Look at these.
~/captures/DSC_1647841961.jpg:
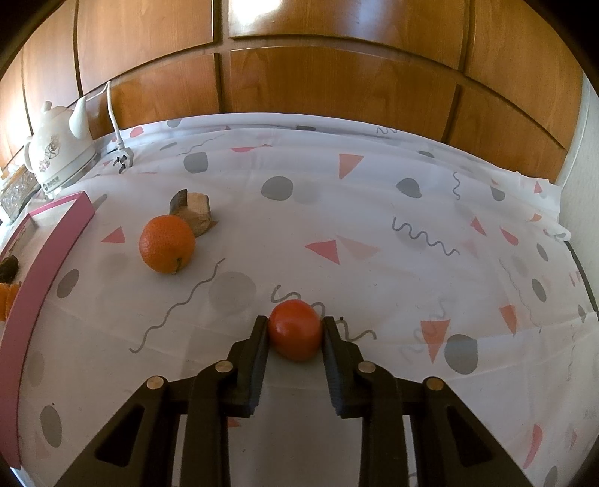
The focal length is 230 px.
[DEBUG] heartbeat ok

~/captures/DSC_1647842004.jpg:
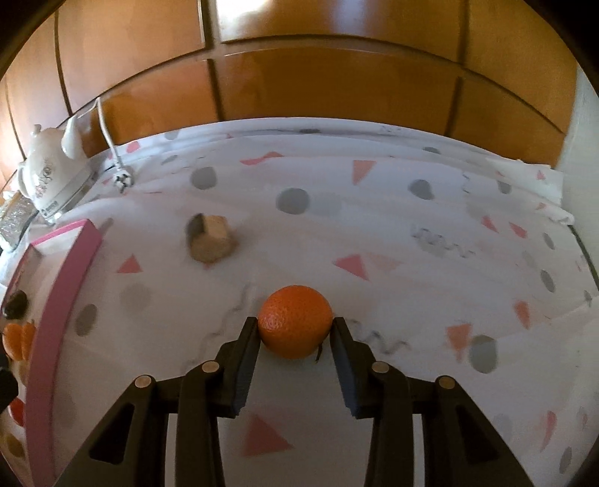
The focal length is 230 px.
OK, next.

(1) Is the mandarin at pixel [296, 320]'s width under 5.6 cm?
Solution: yes
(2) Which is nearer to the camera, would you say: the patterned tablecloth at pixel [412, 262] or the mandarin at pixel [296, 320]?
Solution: mandarin
